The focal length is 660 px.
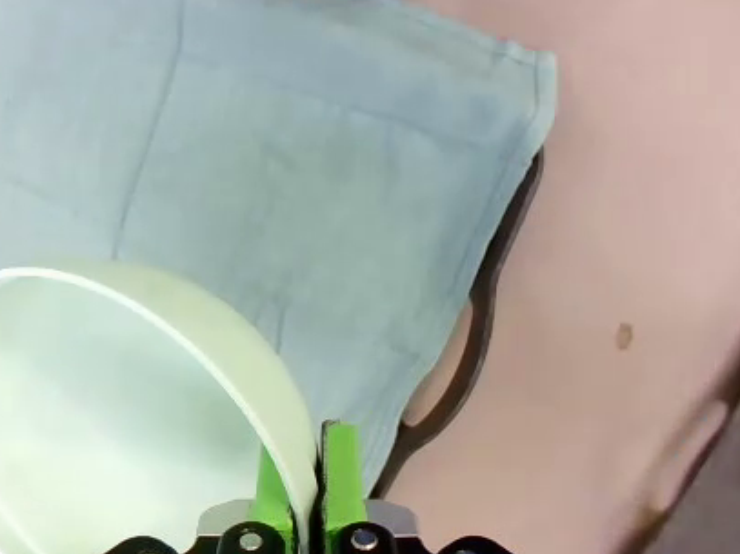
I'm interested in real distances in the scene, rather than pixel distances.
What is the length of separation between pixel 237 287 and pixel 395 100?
13.8 centimetres

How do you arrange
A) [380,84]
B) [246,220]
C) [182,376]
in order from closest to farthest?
[182,376], [380,84], [246,220]

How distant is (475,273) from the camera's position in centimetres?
34.7

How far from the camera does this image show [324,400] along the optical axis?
0.38 m

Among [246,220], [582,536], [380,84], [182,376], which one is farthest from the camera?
[582,536]

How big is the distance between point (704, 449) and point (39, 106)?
46.9 cm

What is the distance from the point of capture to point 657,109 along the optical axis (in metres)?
0.34

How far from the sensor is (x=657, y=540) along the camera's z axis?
1.296 feet

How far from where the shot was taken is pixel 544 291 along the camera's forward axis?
0.37 m

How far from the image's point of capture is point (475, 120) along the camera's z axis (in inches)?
12.77

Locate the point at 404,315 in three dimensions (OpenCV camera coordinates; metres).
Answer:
(0.019, 0.021, 0.363)

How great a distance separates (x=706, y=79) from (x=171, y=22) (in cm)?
29.8

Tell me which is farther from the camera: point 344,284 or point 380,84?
point 344,284

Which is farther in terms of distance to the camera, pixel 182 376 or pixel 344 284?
pixel 344 284

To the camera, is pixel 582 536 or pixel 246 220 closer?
pixel 246 220

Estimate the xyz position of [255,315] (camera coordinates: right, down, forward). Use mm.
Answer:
(-65, 22, 375)

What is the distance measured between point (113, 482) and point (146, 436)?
0.78 inches

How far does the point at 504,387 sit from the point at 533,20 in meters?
0.21

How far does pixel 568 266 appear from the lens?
0.36m

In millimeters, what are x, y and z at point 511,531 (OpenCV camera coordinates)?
(96, 166, 407)

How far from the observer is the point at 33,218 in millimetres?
373

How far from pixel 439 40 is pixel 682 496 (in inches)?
12.64

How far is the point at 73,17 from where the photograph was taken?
1.114 feet
